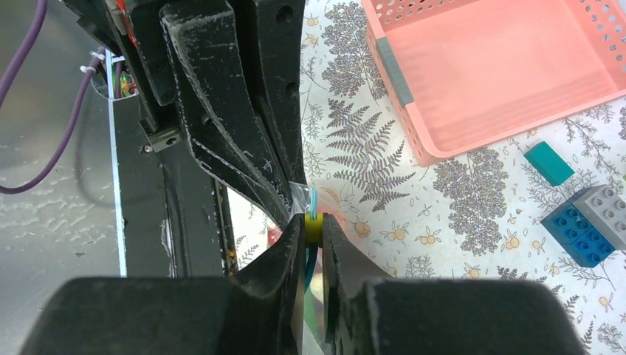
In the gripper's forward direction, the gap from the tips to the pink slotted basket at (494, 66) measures 297 mm.
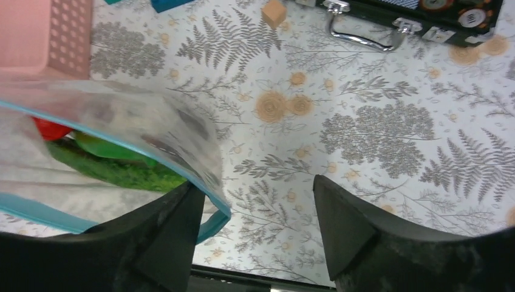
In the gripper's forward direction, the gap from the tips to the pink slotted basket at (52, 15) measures 259 mm.
